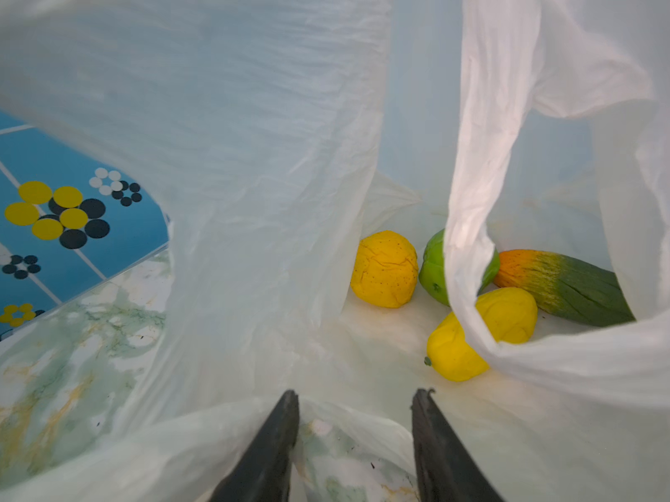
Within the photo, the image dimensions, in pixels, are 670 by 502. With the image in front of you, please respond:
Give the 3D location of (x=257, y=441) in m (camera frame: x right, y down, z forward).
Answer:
(-0.018, 0.043, 0.069)

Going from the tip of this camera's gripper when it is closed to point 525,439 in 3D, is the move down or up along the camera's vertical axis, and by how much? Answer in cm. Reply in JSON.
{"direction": "down", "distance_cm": 7.9}

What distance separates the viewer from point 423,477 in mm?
78

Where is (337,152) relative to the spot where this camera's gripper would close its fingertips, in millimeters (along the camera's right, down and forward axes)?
(-3, -92, 36)

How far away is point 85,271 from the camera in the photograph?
1.485 feet

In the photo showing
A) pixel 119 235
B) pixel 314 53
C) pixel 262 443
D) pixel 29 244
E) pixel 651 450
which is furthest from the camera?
pixel 119 235

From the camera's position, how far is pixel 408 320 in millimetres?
284

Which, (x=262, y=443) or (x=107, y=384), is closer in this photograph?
(x=262, y=443)

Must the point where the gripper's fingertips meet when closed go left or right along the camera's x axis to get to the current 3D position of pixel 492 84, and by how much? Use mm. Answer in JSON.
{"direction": "right", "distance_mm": 42}

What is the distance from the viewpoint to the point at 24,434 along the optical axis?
0.262 meters

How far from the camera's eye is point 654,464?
0.173 m

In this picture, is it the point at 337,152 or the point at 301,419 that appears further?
the point at 301,419

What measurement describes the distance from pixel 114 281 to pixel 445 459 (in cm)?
47.0

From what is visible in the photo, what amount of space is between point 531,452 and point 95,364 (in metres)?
0.398

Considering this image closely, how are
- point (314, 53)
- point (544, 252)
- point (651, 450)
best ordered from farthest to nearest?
point (544, 252)
point (651, 450)
point (314, 53)

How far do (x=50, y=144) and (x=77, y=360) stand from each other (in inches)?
10.28

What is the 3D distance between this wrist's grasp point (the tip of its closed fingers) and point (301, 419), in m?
0.157

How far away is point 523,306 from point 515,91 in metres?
0.212

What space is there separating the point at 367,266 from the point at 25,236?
453 millimetres

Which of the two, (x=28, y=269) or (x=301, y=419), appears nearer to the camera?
(x=301, y=419)

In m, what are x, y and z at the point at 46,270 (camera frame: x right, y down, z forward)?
(-0.403, 0.025, 0.420)

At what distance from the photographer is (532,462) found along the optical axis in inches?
7.29

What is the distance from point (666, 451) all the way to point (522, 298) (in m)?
0.121

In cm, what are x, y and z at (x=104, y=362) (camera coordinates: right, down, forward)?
(-23.4, 10.7, 30.5)

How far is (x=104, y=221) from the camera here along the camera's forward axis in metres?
0.449

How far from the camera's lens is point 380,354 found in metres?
0.260

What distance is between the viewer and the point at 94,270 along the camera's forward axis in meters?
0.462
